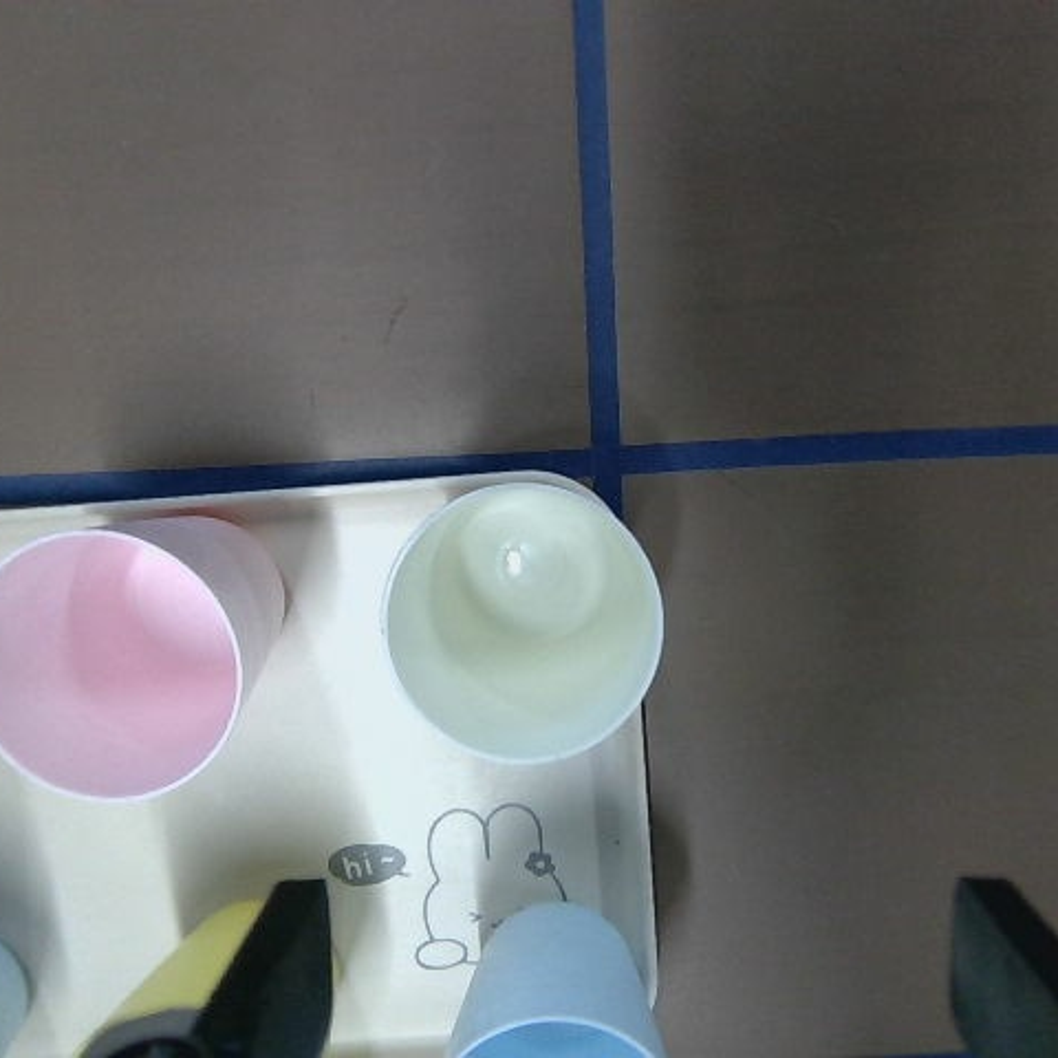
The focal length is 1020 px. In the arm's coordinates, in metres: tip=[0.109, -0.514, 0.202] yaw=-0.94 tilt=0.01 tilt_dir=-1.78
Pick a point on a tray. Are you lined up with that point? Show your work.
Tray: at (333, 783)
Going straight down, the gripper lands at: (613, 669)
Error right in the picture ≈ -0.100 m
Error up in the picture ≈ -0.057 m
Picture right, in the arm's axes = (cos(yaw), sin(yaw)) = (cos(-0.94), sin(-0.94)) = (0.590, -0.808)
Picture up, in the arm's axes = (-sin(yaw), cos(yaw)) = (0.808, 0.590)
Move = error right · picture right + error up · picture up = -0.100 · (0.590, -0.808) + (-0.057) · (0.808, 0.590) = (-0.105, 0.047) m
Goal = tip + move = (0.109, -0.514) + (-0.105, 0.047) = (0.004, -0.467) m
Distance to move = √((-0.105)² + 0.047²) = 0.115 m
Lined up (within 0.02 m)? 0.115 ≥ 0.02, so no
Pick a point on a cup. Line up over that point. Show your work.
Cup: at (117, 640)
Going straight down, the gripper lands at: (613, 669)
Error right in the picture ≈ -0.161 m
Error up in the picture ≈ 0.003 m
Picture right, in the arm's axes = (cos(yaw), sin(yaw)) = (cos(-0.94), sin(-0.94)) = (0.590, -0.808)
Picture up, in the arm's axes = (-sin(yaw), cos(yaw)) = (0.808, 0.590)
Move = error right · picture right + error up · picture up = -0.161 · (0.590, -0.808) + 0.003 · (0.808, 0.590) = (-0.093, 0.132) m
Goal = tip + move = (0.109, -0.514) + (-0.093, 0.132) = (0.016, -0.382) m
Distance to move = √((-0.093)² + 0.132²) = 0.161 m
Lined up before moving (within 0.02 m)? 0.161 ≥ 0.02, so no
